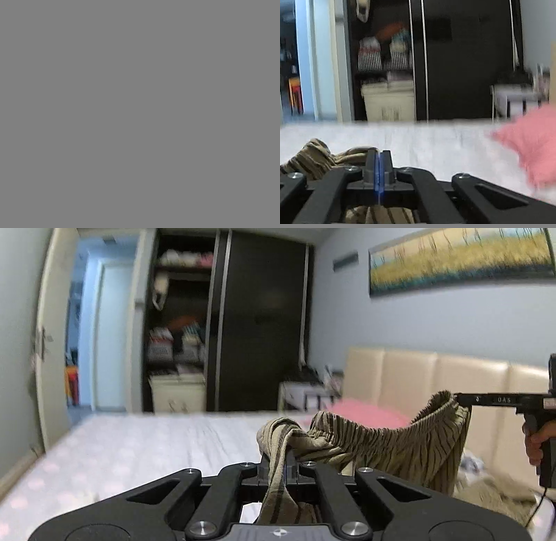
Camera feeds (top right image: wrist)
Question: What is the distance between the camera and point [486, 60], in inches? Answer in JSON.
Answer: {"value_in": 98.0}

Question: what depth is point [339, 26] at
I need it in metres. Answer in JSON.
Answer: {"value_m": 2.458}

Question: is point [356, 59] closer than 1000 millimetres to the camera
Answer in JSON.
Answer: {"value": false}

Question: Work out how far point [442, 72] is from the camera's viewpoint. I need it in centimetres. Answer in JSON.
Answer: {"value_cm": 254.8}

